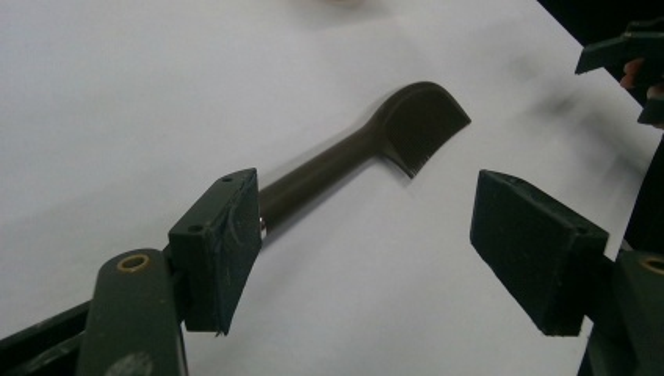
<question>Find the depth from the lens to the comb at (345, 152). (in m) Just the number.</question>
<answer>0.195</answer>
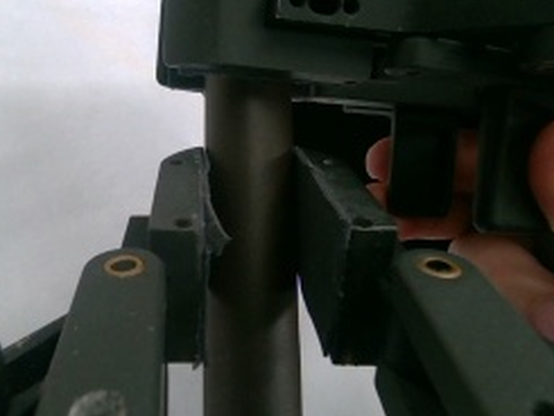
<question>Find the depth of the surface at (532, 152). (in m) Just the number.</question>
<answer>0.113</answer>
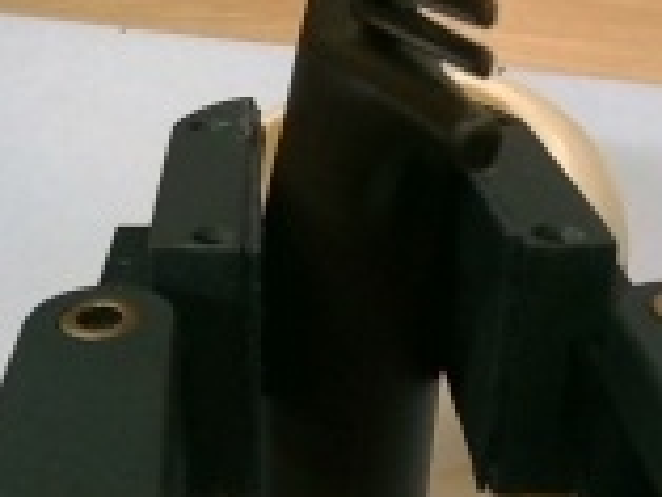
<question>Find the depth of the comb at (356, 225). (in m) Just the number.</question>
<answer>0.090</answer>
